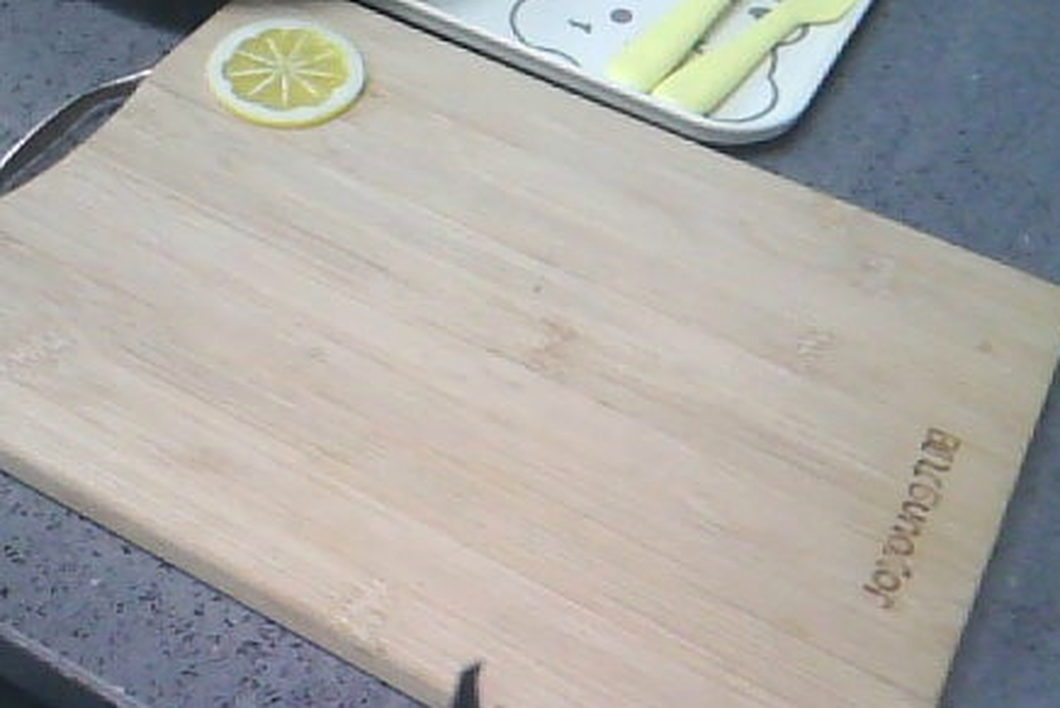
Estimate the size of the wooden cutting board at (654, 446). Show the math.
Physical size ≈ 32.1 cm
Endpoints: (97, 136), (964, 619)
Apparent size = sqrt((964 - 97)^2 + (619 - 136)^2) = 992 px
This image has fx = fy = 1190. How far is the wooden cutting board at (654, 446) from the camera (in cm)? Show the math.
Depth = focal length * physical size / apparent size = 1190 * 32.1 / 992 = 38.5 cm
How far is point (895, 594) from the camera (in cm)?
33.7
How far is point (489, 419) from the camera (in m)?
0.365
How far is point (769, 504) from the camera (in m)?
0.352
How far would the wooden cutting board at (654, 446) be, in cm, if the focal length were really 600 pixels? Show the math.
Depth = focal length * physical size / apparent size = 600 * 32.1 / 992 = 19.4 cm
